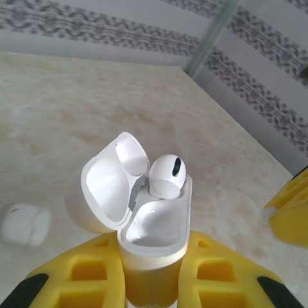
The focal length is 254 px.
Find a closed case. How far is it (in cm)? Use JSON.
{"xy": [24, 224], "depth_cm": 25.6}
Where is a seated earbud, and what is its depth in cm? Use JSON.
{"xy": [167, 176], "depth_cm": 9.7}
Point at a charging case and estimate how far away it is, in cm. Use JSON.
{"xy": [154, 217], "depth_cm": 8.5}
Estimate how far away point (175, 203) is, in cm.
9.2
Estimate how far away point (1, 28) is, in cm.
46.4
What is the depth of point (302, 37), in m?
0.657
